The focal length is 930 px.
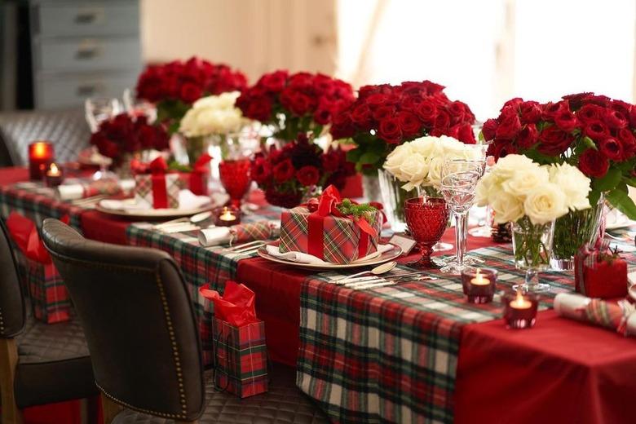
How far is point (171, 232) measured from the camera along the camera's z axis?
2.22 meters

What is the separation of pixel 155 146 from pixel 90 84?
2.51 meters

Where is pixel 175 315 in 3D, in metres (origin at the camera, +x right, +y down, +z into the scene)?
(-0.23, 0.17, 1.51)

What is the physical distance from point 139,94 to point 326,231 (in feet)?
5.28

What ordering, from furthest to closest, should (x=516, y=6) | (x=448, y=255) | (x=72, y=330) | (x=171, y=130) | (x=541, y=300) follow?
(x=516, y=6)
(x=171, y=130)
(x=72, y=330)
(x=448, y=255)
(x=541, y=300)

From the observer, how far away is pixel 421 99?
6.97 ft

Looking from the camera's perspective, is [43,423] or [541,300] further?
[43,423]

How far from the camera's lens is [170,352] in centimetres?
154

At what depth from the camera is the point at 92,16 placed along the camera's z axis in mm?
5203

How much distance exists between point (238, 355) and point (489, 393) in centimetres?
53

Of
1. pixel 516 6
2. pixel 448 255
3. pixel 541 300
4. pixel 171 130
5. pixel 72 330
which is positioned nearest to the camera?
pixel 541 300

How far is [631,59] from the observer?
354 cm

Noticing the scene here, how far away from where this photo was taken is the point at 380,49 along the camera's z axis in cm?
450

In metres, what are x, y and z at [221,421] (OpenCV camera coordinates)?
(-0.18, 0.38, 1.70)

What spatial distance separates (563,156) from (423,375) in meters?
0.53

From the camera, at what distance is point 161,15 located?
5.57 meters

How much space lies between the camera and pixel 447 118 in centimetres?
208

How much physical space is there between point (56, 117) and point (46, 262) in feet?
5.12

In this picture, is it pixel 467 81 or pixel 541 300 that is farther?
pixel 467 81

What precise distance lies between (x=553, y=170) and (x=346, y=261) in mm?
434

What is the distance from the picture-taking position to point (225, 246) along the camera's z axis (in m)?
2.07

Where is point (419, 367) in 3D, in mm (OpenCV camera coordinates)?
(169, 258, 1544)
